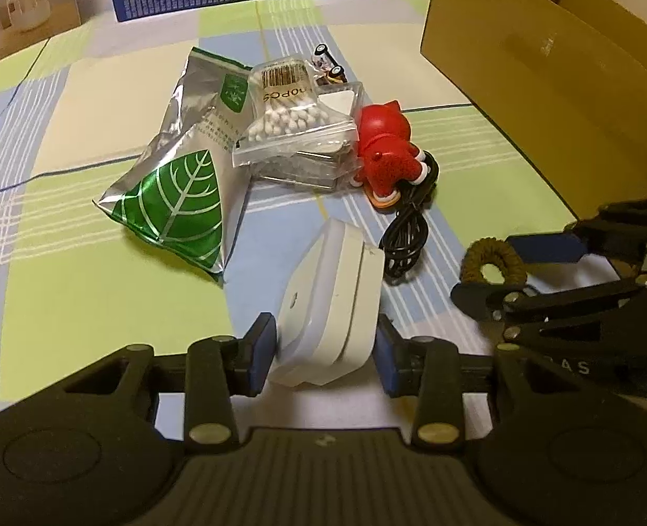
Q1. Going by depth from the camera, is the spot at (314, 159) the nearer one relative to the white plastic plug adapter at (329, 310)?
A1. No.

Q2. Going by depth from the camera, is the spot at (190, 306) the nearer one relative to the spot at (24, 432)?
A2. No.

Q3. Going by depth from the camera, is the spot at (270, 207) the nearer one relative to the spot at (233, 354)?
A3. No.

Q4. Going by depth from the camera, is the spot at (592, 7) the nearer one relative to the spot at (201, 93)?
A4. No.

